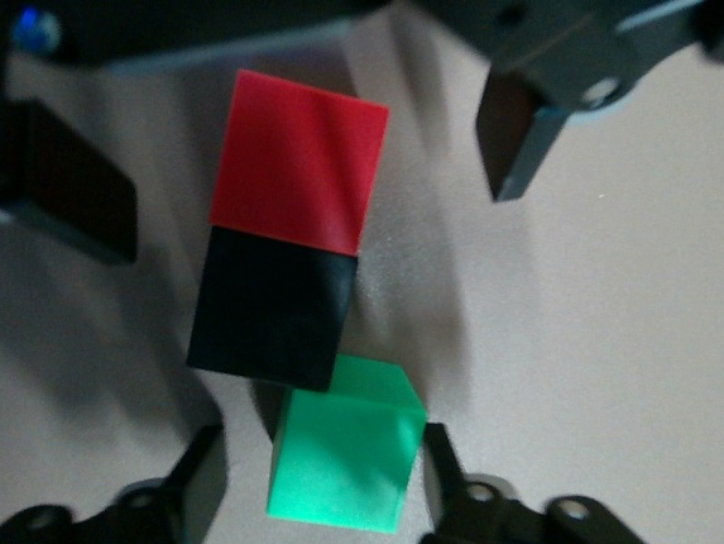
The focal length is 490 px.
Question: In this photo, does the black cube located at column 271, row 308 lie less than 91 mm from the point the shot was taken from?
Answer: No.

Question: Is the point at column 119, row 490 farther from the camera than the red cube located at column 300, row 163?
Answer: Yes.

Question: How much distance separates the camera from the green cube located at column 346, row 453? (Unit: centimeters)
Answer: Somewhere near 12.6 cm.

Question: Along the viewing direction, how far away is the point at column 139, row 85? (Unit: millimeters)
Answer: That's 138 mm.

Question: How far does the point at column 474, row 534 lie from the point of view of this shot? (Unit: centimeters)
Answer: It's about 9.6 cm away.

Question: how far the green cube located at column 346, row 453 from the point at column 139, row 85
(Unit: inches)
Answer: Best guess: 4.6 in.

